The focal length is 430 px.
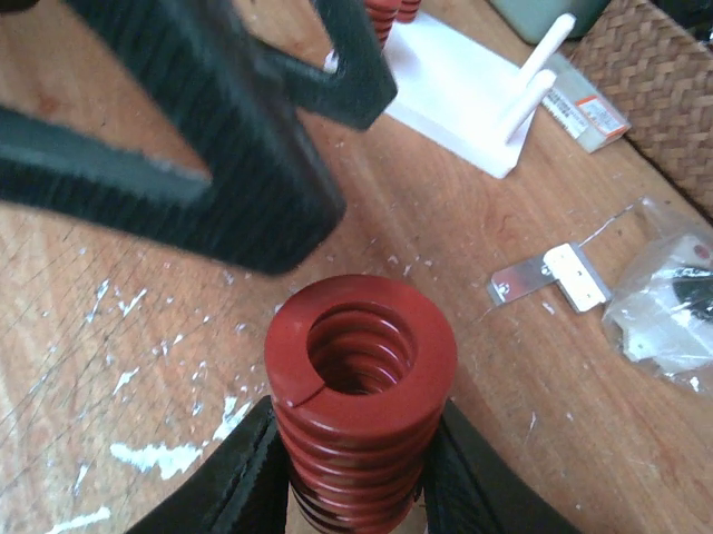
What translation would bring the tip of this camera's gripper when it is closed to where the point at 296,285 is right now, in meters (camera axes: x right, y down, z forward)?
(-0.032, -0.022, 0.147)

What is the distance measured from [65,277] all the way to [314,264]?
0.126m

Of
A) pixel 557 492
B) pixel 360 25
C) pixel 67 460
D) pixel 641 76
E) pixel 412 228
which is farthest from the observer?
pixel 641 76

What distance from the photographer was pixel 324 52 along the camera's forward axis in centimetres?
33.8

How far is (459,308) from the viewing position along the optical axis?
0.265 metres

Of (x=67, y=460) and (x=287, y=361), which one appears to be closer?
(x=287, y=361)

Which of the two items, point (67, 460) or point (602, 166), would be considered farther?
point (602, 166)

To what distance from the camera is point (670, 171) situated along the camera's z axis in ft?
1.207

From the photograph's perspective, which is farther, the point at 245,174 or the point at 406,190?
the point at 406,190

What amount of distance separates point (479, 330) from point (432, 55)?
0.228 meters

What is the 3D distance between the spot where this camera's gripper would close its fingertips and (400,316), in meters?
0.036

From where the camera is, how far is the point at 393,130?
0.319m

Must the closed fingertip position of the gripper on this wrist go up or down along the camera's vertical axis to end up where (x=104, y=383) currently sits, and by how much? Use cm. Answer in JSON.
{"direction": "down", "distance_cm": 2.1}

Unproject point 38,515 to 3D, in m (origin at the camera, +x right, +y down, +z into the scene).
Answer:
(-0.123, 0.098, 0.168)

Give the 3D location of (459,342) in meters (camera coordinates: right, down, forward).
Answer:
(0.063, 0.045, 0.254)

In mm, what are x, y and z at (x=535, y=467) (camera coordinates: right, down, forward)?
(99, 110, 232)

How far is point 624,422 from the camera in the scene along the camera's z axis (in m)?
0.260

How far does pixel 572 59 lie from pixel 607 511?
0.369 metres

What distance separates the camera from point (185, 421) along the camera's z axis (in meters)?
0.197

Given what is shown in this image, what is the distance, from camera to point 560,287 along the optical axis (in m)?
0.289

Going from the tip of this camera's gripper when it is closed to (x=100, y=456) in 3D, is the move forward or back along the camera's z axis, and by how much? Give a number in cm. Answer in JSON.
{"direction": "forward", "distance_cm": 8.6}

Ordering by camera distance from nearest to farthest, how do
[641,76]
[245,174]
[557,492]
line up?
[245,174] < [557,492] < [641,76]

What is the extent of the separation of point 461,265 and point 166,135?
0.662 feet

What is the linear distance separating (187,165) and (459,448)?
0.241 meters

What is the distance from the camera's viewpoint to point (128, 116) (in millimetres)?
263

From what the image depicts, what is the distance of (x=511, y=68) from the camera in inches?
14.55

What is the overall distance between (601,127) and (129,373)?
38.9 centimetres
